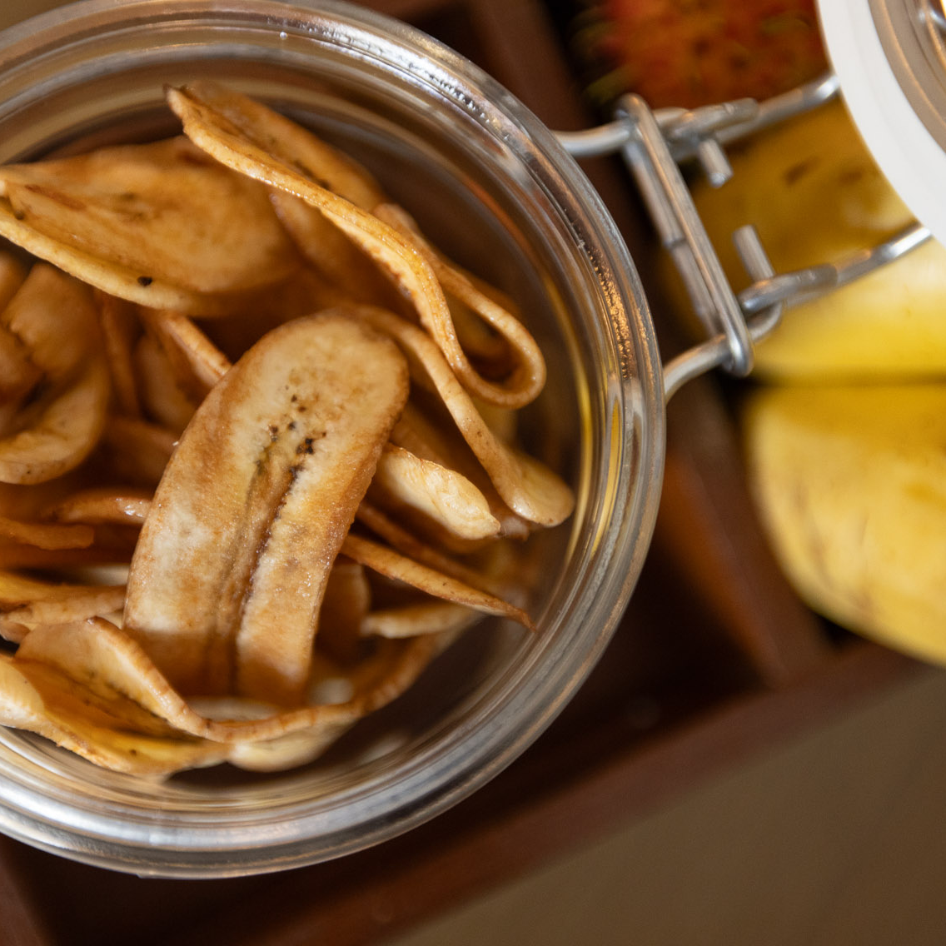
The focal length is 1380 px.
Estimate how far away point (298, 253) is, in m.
0.169
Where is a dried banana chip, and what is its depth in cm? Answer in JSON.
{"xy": [218, 718], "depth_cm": 15.8}
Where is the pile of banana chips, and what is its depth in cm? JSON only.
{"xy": [215, 446], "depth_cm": 15.0}
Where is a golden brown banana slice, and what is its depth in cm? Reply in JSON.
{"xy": [263, 506], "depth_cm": 15.2}
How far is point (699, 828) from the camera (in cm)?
23.8
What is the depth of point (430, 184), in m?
0.181
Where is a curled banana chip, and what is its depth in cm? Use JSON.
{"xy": [350, 212], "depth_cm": 14.7}
